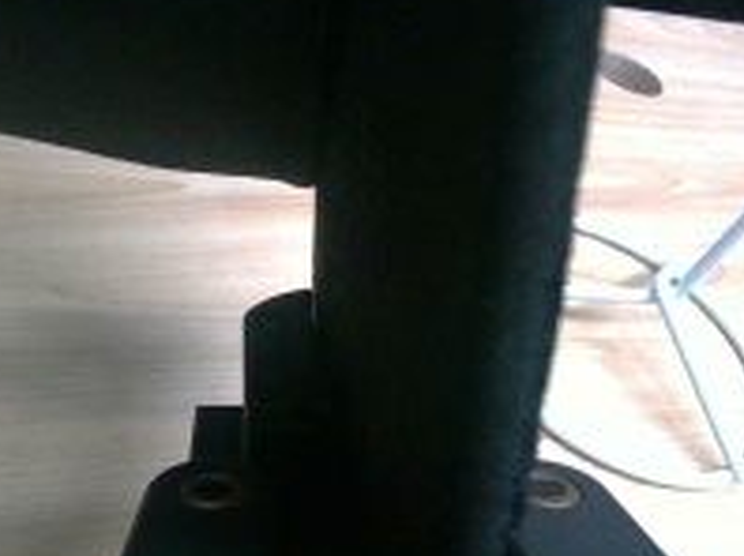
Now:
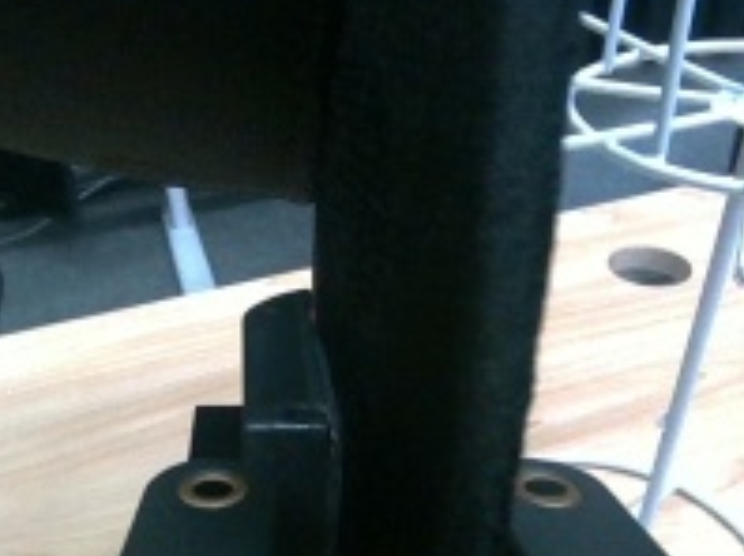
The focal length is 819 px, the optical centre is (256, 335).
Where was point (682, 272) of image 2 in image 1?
[655, 87]
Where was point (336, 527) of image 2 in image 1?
on the gripper
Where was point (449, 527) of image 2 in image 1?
on the gripper
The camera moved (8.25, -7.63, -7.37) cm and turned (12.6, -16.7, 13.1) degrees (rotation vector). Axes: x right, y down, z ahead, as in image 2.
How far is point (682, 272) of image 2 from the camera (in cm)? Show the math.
Match in image 1: (655, 87)
Lens distortion: small
Corrected for the turn = (655, 87) rotated by (-12.6, 16.7, -13.1) degrees = (909, 121)
Shift in x = 909 - 682 = 227 px
Pixels from centre = 909 - 256 = 653 px
Depth = (focal length · move right - pixels from centre · move ahead) / shift = (819 · 8.25 - 653 · (-7.37)) / 227 = (6756.75 - (-4812.61)) / 227 = 11569.36 / 227 = 51.0 cm
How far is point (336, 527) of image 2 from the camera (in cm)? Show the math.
Match in image 1: it moves with the camera, so can't triangulate
Depth ≈ 8.1 cm
